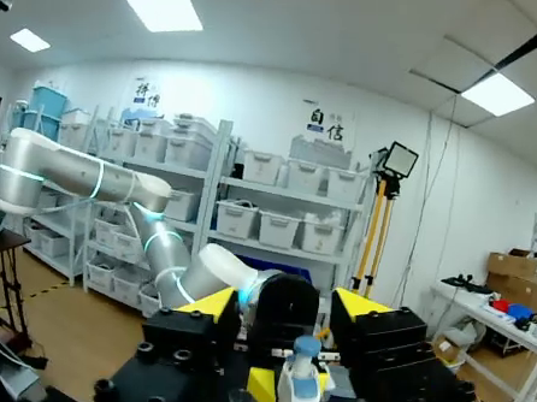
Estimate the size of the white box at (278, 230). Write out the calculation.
Actual span ≈ 24.7 cm
Edge pixels: (261, 226), (295, 234)
Span in the image = √((295 − 261)² + (234 − 226)²) = 35 px
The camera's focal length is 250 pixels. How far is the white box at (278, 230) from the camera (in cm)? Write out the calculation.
Distance from the camera = focal length × actual span / span in the image = 250 × 24.7 / 35 = 176.4 cm
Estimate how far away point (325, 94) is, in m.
2.433
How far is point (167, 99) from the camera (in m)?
2.386
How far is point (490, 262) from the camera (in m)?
2.320
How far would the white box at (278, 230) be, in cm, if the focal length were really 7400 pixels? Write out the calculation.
Distance from the camera = focal length × actual span / span in the image = 7400 × 24.7 / 35 = 5222.3 cm
